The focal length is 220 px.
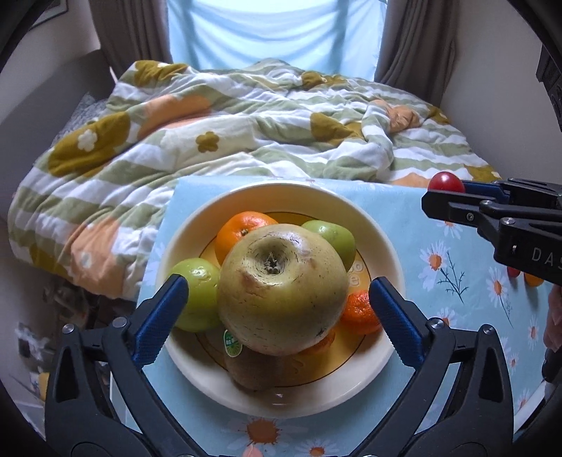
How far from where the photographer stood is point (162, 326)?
0.247ft

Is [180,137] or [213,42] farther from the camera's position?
[213,42]

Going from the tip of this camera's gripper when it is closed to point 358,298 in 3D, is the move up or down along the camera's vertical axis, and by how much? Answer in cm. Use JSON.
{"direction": "down", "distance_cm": 2.7}

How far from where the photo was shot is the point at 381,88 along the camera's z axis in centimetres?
91.1

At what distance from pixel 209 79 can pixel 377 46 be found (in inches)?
43.35

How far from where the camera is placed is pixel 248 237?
0.104 m

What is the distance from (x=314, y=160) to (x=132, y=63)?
4.065 feet

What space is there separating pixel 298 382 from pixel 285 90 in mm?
945

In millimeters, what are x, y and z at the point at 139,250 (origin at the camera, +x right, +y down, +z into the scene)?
(-296, 76, 384)

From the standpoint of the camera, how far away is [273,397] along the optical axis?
0.364 ft

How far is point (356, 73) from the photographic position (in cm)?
114.3

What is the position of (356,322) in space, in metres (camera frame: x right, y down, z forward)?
(0.056, 0.078, 0.136)

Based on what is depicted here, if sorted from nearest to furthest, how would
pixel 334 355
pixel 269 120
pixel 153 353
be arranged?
pixel 153 353 → pixel 334 355 → pixel 269 120

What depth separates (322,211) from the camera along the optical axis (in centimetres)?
20.7

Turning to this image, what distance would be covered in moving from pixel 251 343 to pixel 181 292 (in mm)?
44

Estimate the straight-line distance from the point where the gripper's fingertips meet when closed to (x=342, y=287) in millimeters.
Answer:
48

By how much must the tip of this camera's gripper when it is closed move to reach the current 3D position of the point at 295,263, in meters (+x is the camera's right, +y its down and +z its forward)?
(0.007, -0.014, -0.041)

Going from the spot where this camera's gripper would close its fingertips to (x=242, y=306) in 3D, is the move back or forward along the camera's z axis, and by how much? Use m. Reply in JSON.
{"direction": "back", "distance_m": 0.047}

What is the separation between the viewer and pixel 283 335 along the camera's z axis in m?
0.082

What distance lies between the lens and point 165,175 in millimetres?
530

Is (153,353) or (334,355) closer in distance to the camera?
(153,353)

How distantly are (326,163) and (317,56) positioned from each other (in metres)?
1.012

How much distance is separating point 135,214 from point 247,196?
0.396 m

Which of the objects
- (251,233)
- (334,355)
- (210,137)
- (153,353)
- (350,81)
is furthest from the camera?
(350,81)

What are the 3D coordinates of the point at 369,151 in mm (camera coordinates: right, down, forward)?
(210, -149, 463)

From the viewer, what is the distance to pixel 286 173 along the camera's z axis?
47.3 centimetres

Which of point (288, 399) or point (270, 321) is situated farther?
point (288, 399)
